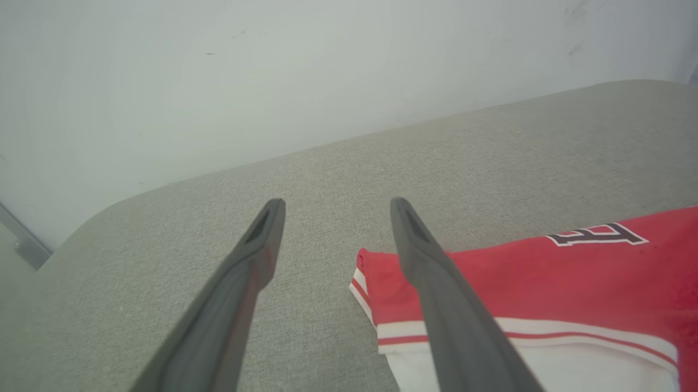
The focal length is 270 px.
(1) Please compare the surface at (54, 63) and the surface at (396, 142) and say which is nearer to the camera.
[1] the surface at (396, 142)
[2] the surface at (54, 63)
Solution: 1
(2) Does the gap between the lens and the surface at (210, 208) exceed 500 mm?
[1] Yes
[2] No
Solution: 2
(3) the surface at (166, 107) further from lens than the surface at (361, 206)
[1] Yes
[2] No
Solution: 1
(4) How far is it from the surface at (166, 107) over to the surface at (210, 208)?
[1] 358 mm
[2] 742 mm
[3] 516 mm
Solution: 1
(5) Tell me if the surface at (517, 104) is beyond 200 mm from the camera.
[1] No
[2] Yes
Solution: 2
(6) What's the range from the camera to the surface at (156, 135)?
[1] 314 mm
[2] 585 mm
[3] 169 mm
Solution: 2
